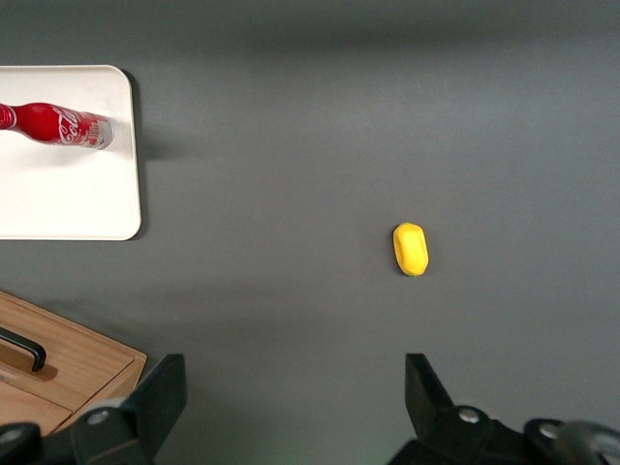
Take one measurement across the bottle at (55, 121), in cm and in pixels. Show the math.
Real span ~ 4.8 cm
Edge pixels: (53, 143), (58, 106)
Apparent span = sqrt((58 - 53)**2 + (143 - 106)**2) = 37 px
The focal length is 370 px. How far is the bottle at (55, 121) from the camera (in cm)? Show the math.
Distance = focal length * real span / apparent span = 370 * 4.8 / 37 = 48.0 cm
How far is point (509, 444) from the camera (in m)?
0.09
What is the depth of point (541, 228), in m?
0.58
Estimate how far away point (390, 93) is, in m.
0.55
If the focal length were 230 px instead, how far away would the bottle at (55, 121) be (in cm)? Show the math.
Distance = focal length * real span / apparent span = 230 * 4.8 / 37 = 29.8 cm
